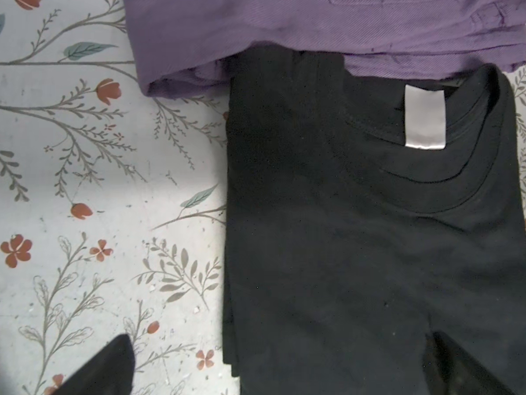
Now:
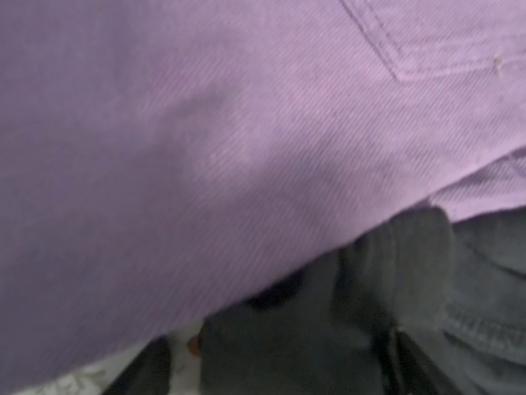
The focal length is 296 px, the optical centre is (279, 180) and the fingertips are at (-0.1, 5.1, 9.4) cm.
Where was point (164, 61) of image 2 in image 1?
out of view
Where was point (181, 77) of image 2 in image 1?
out of view
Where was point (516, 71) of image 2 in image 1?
[393, 7]
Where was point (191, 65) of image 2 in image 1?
out of view
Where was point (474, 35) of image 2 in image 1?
out of view
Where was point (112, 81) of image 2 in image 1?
out of view
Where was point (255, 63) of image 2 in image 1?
out of view
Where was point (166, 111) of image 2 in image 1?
out of view
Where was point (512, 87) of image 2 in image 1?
[390, 14]
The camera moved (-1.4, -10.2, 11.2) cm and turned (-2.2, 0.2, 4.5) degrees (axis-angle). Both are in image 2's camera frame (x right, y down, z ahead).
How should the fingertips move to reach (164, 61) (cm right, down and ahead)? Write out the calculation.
In image 1: out of view, so can't triangulate
Estimated depth ≈ 7.8 cm
Right of the camera ≈ -3.0 cm
Down from the camera ≈ -2.9 cm
Offset = (right, down, depth) − fingertips = (-3.0, -2.9, 7.8) − (-0.1, 5.1, 9.4) = (-2.9, -8.0, -1.6) cm
Between the fingers? no
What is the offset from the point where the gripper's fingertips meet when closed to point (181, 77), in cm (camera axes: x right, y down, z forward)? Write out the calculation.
In image 1: out of view, so can't triangulate
Estimated depth ≈ 7.7 cm
Right of the camera ≈ -2.6 cm
Down from the camera ≈ -2.5 cm
Offset = (right, down, depth) − fingertips = (-2.6, -2.5, 7.7) − (-0.1, 5.1, 9.4) = (-2.5, -7.6, -1.7) cm
Between the fingers? no
